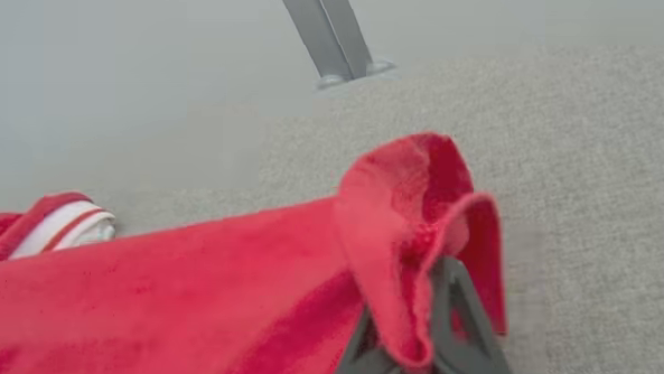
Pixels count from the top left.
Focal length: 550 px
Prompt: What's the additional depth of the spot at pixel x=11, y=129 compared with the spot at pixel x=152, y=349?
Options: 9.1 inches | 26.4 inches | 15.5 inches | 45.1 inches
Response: 26.4 inches

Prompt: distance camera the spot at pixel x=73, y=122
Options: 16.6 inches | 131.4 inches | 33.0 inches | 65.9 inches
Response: 33.0 inches

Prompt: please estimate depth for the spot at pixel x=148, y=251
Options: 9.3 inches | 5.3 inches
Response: 9.3 inches

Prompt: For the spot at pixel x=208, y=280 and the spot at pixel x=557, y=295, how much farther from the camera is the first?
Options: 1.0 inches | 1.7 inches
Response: 1.7 inches

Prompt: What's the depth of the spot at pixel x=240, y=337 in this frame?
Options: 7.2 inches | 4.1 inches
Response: 7.2 inches

